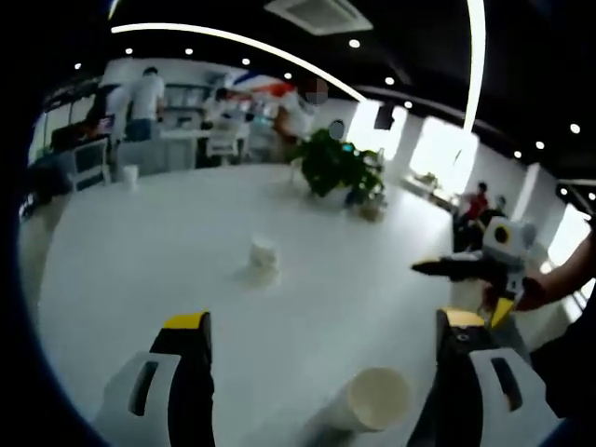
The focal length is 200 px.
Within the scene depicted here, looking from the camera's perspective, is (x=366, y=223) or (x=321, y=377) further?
(x=366, y=223)

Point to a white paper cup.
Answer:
(377,400)

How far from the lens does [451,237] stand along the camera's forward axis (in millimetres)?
973

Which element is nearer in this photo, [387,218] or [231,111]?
[387,218]

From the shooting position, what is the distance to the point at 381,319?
36.1cm

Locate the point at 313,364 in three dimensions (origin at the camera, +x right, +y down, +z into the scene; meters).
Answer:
(-0.008, 0.205, 0.249)

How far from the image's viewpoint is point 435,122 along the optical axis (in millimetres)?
3889

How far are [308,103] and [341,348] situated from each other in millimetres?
1627

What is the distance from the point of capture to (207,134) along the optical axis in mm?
2156

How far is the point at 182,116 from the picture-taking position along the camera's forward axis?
3.214 m

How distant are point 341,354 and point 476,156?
17.809ft

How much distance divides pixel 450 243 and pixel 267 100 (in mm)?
5242

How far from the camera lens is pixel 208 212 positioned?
1.759 ft

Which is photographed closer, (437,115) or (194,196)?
(194,196)

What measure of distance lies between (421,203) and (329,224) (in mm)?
1203

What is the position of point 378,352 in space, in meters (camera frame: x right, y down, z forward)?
(0.105, 0.217, 0.289)

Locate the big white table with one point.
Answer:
(140, 270)

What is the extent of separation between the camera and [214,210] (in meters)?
0.556

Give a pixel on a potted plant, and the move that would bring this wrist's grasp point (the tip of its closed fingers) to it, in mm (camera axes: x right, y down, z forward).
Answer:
[335,168], offset (63, -271, 569)

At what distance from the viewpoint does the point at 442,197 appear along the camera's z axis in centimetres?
271.0
